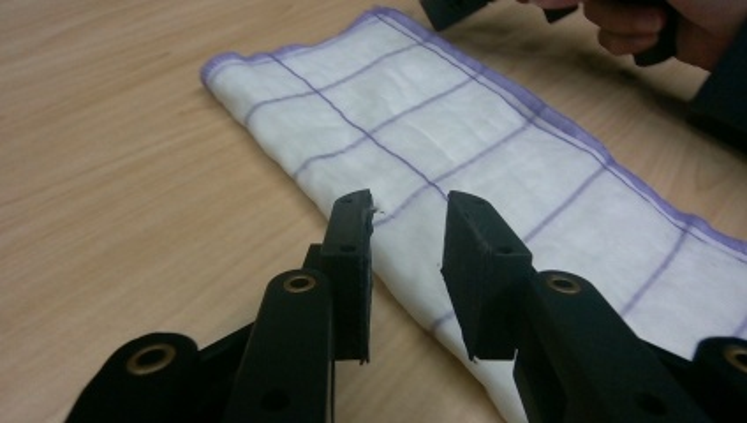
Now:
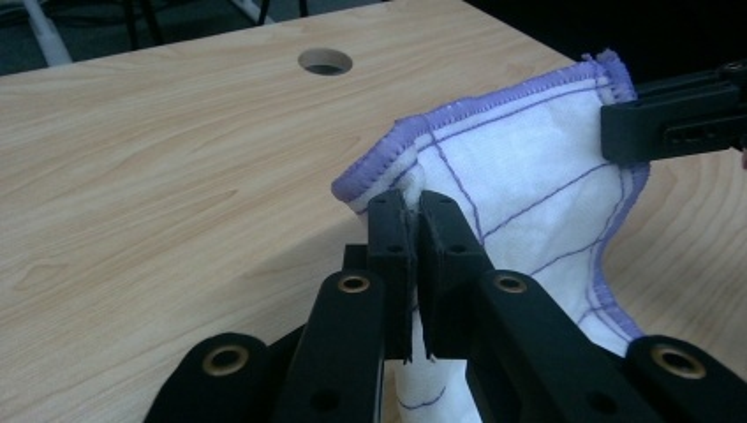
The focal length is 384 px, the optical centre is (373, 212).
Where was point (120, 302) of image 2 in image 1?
[60, 139]
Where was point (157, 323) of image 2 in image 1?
[98, 151]
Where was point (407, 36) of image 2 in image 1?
out of view
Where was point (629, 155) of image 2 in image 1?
moved
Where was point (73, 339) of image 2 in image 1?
[16, 167]
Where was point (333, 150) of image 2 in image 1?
[265, 16]
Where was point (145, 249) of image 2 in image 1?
[81, 100]
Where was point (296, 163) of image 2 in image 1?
[229, 28]
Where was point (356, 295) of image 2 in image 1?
on the gripper
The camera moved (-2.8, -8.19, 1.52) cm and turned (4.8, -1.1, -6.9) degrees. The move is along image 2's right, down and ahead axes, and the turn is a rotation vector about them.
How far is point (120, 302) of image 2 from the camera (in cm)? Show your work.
Match in image 1: (60, 139)
Lens distortion: small
Without the rotation = (60, 139) rotated by (-4.8, 1.1, 6.9) degrees = (86, 137)
Disparity in y = 137 - 302 = -165 px
Pixels from centre = 137 - 212 = -75 px
Depth = (focal length * move down - pixels from centre * move ahead) / disparity = (384 * (-8.19) - (-75) * 1.52) / (-165) = (-3144.96 - (-114)) / (-165) = -3030.96 / (-165) = 18.4 cm
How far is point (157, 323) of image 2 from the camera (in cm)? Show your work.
Match in image 1: (98, 151)
Lens distortion: small
Without the rotation = (98, 151) rotated by (-4.8, 1.1, 6.9) degrees = (120, 153)
Disparity in y = 153 - 323 = -170 px
Pixels from centre = 153 - 212 = -59 px
Depth = (focal length * move down - pixels from centre * move ahead) / disparity = (384 * (-8.19) - (-59) * 1.52) / (-170) = (-3144.96 - (-89.68)) / (-170) = -3055.28 / (-170) = 18.0 cm
